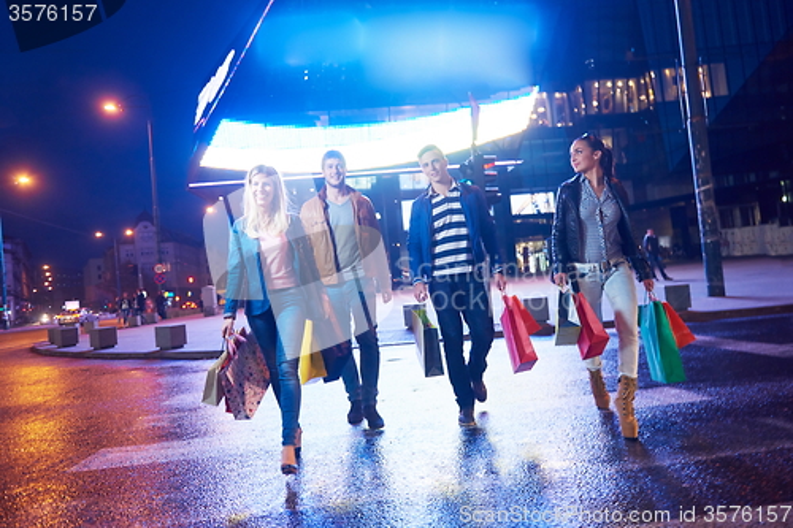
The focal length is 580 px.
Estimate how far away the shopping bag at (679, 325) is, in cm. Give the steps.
Endpoints: (664, 301), (681, 348)
Actual size: about 35.9 cm
Apparent size = sqrt((681 - 664)^2 + (348 - 301)^2) = 50 px
Distance = focal length * actual size / apparent size = 580 * 35.9 / 50 = 416.4 cm
